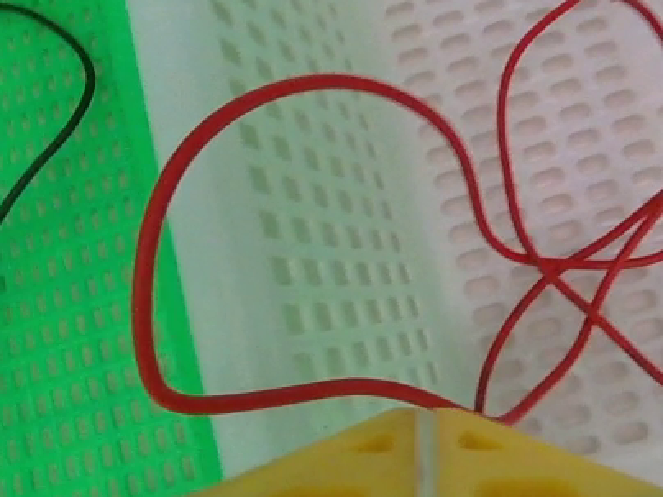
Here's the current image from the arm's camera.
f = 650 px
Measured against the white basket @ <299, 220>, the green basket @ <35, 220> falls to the left in the image.
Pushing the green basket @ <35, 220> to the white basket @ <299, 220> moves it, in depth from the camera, closer
